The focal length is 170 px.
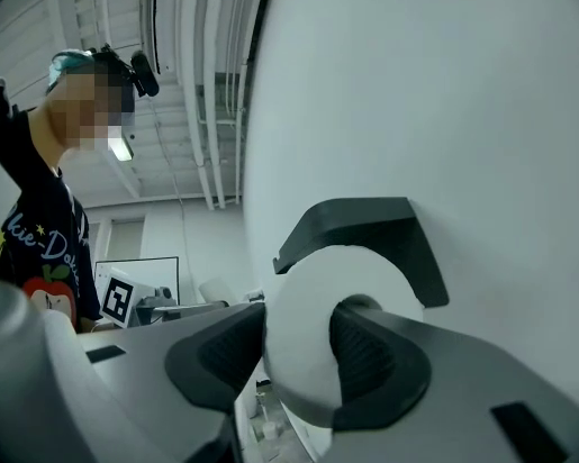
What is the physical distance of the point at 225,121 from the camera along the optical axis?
132.5cm

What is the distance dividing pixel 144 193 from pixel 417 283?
10.114 feet

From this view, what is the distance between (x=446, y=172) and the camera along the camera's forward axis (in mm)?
94

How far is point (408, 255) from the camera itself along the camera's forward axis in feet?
0.45

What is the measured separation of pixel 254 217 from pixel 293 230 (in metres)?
1.05

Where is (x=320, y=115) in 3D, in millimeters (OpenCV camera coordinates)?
(52, -197, 247)

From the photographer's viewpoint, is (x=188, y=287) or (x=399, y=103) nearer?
(x=399, y=103)

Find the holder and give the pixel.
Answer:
(360,229)

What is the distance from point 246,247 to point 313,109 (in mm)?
2086

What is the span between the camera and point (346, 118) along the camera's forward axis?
0.19 m

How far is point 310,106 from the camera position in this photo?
275 mm

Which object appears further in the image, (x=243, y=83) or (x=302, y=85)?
(x=243, y=83)

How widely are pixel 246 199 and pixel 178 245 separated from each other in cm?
118.7

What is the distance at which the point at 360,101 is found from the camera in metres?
0.16

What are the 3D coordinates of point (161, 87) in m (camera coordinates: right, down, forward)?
(-1.254, -1.342, 1.078)

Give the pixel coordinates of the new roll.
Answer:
(300,318)

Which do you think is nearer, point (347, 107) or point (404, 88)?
point (404, 88)

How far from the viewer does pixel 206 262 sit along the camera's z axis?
2008mm

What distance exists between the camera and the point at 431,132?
97mm
